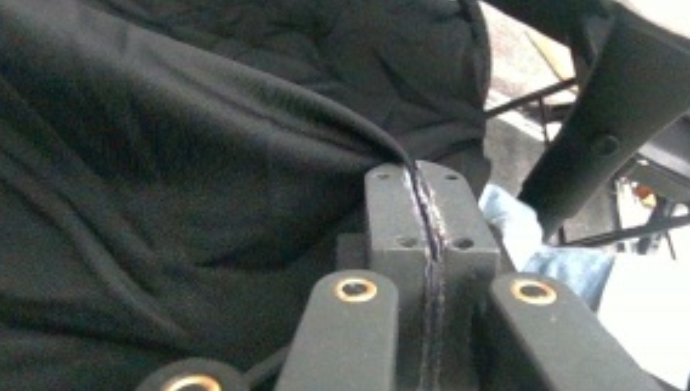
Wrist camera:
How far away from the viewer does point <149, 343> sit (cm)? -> 14.8 cm
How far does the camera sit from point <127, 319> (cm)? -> 14.7 cm
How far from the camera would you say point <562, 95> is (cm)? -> 130.2 cm
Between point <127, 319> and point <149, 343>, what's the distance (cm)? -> 0.9 cm
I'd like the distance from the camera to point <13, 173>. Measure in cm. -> 16.0 cm
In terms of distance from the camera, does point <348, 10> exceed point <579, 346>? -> yes
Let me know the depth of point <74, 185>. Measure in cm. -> 16.6 cm
